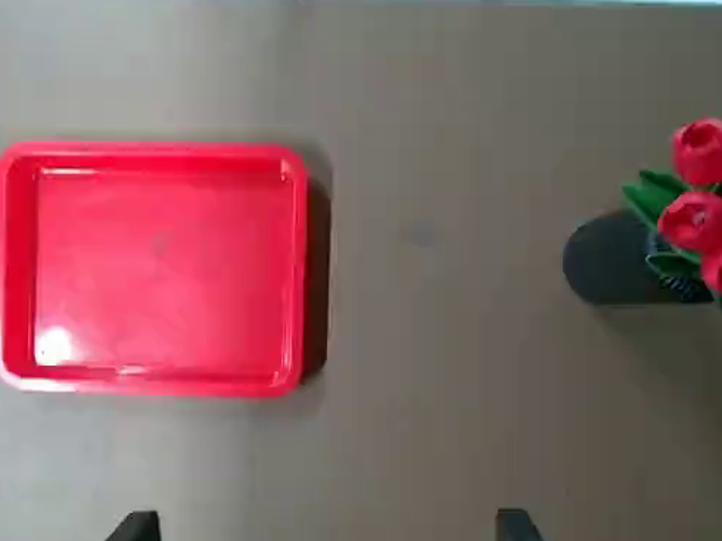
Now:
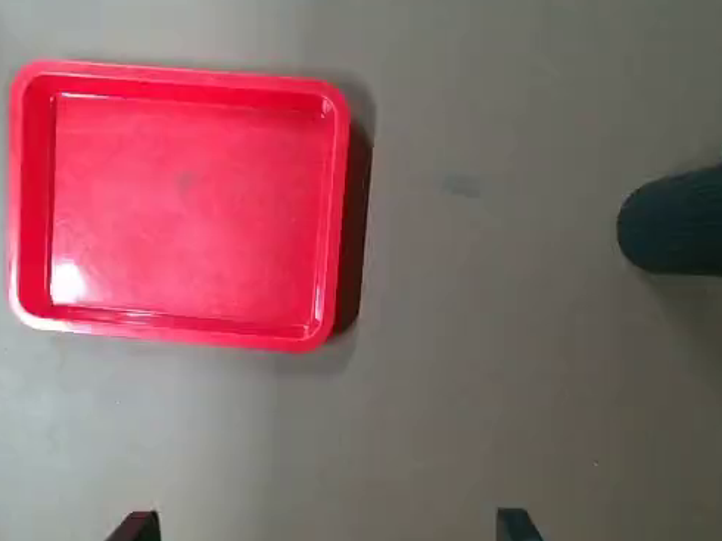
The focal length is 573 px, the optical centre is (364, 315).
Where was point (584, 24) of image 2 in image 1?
[515, 83]
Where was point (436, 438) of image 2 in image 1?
[409, 473]
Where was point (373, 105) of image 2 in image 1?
[329, 165]
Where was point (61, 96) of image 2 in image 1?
[42, 174]
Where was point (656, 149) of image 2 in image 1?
[591, 190]
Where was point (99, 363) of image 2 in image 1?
[83, 420]
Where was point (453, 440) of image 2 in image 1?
[425, 474]
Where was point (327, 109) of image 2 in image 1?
[286, 171]
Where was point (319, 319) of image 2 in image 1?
[288, 364]
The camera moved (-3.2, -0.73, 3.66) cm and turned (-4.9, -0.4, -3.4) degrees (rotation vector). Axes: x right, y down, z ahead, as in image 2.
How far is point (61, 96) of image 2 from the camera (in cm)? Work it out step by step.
Same point in image 1: (42, 174)
Lens distortion: small
With the camera's turn undone = (42, 174) rotated by (4.9, 0.4, 3.4) degrees = (49, 102)
Disparity in x = 49 - 61 = -12 px
Pixels from centre = 49 - 364 = -315 px
Depth = (focal length · move right - pixels from centre · move ahead) / disparity = (573 · (-3.2) - (-315) · 3.66) / (-12) = (-1833.6 - (-1152.9)) / (-12) = -680.7 / (-12) = 56.7 cm
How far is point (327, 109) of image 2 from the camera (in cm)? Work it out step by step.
Same point in image 1: (286, 171)
Lens distortion: small
With the camera's turn undone = (286, 171) rotated by (4.9, 0.4, 3.4) degrees = (298, 113)
Disparity in x = 298 - 327 = -29 px
Pixels from centre = 298 - 364 = -66 px
Depth = (focal length · move right - pixels from centre · move ahead) / disparity = (573 · (-3.2) - (-66) · 3.66) / (-29) = (-1833.6 - (-241.56)) / (-29) = -1592.04 / (-29) = 54.9 cm
